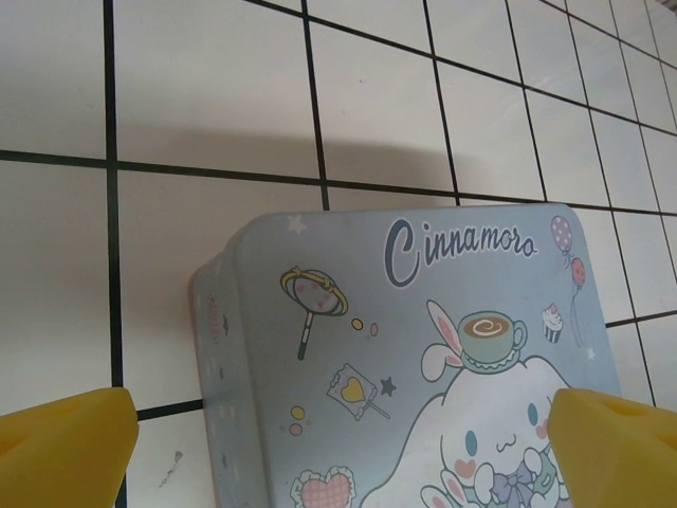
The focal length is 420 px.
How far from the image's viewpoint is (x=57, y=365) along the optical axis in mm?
148

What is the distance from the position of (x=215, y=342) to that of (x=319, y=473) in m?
0.055

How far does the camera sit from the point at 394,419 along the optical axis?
0.127 m

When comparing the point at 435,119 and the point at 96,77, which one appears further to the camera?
the point at 435,119

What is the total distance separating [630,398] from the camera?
1.092ft

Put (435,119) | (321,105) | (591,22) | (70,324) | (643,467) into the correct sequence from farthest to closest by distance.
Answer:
(591,22) > (435,119) > (321,105) > (70,324) > (643,467)

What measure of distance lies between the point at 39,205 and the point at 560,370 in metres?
0.214

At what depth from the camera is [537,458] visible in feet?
0.511

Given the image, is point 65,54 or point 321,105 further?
point 321,105

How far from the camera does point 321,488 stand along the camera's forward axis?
11.1 cm

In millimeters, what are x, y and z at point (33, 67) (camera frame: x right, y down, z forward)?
(-119, -74, 162)

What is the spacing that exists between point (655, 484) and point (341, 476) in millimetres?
75

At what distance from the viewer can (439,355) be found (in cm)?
14.0

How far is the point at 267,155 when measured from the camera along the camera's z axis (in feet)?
0.681

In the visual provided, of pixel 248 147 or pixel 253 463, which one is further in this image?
pixel 248 147

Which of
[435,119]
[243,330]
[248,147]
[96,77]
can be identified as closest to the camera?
[243,330]

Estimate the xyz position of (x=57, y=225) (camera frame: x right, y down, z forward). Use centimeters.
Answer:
(-10.5, -1.1, 15.6)

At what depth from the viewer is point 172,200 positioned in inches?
7.08

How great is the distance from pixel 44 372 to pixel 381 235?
12.7 centimetres

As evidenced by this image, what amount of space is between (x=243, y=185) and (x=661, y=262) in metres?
0.421

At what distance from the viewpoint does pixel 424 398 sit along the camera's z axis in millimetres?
134

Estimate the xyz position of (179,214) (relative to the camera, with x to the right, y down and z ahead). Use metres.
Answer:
(-0.068, -0.018, 0.180)
